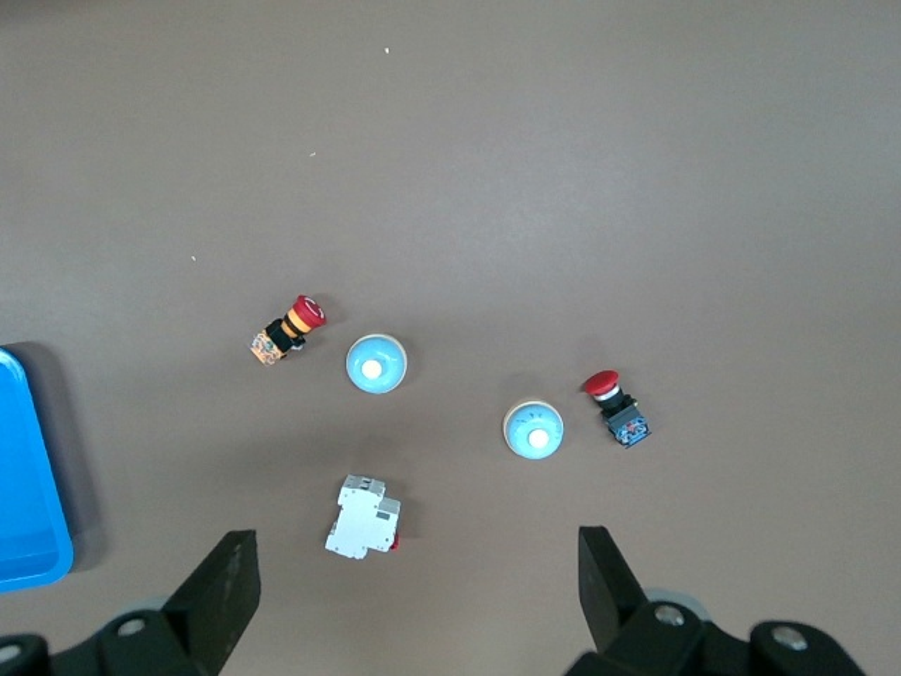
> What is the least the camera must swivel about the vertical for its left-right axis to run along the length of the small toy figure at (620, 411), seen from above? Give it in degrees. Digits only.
60
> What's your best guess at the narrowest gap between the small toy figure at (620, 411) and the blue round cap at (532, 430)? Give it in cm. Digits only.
4
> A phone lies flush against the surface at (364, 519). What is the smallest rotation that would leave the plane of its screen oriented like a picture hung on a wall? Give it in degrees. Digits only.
86
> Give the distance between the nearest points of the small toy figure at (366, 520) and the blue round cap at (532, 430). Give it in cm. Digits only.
13
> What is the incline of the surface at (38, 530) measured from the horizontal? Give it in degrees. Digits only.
1
